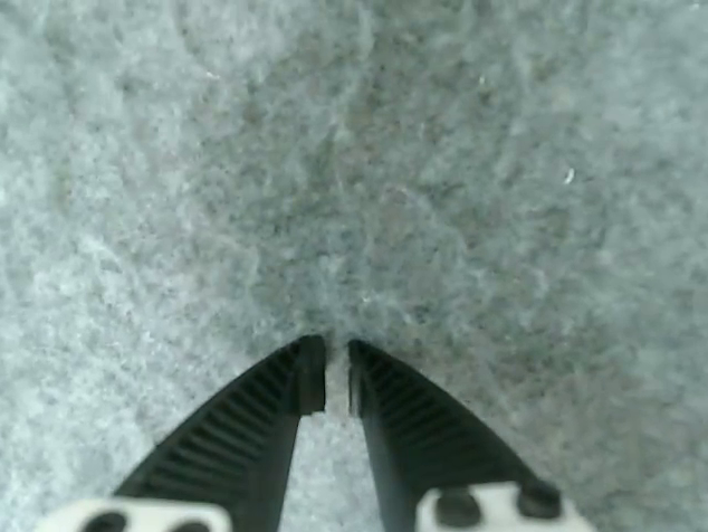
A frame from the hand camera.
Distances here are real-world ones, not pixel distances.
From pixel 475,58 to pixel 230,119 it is 5.1 centimetres.
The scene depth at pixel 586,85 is 9.7 centimetres.
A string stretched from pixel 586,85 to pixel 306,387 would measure 8.3 centimetres.
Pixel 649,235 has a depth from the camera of 10.8 centimetres.
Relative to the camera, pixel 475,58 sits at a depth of 9.8 centimetres.
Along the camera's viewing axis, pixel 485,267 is 11.2 centimetres out.
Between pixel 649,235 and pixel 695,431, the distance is 5.4 centimetres.
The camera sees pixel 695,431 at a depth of 12.5 centimetres.
